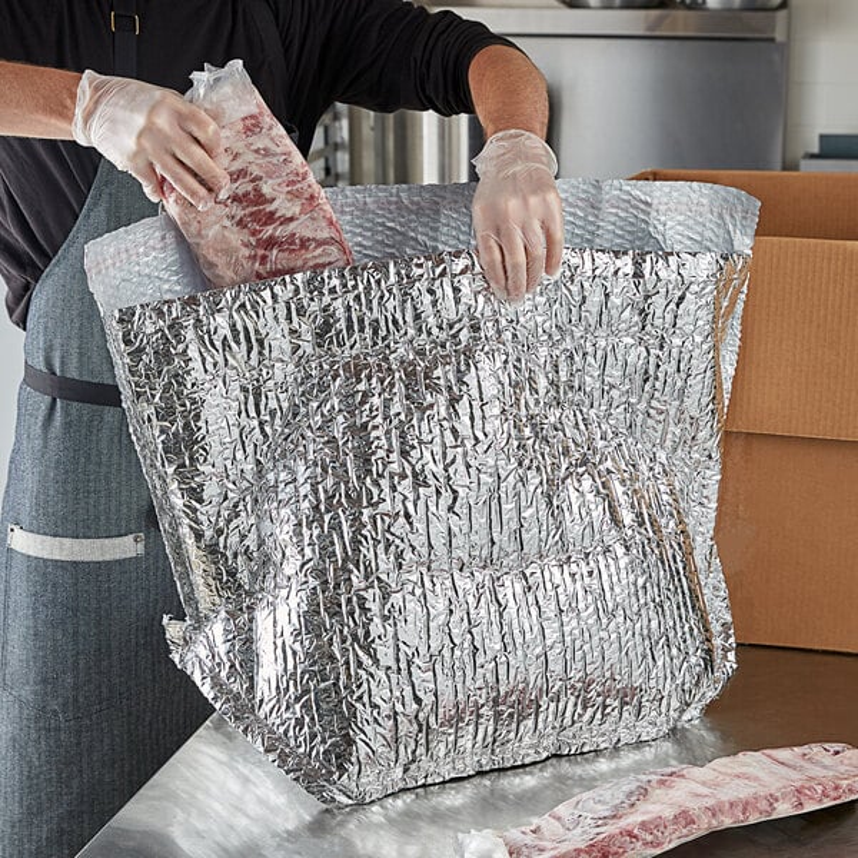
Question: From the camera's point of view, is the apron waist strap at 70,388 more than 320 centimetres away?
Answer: no

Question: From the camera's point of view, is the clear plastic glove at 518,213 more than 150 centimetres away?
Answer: yes

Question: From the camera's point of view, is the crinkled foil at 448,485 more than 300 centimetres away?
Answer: no

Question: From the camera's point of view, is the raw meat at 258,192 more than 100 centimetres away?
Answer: yes

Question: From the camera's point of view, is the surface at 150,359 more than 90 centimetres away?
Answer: yes

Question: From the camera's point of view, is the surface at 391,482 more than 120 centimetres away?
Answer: yes

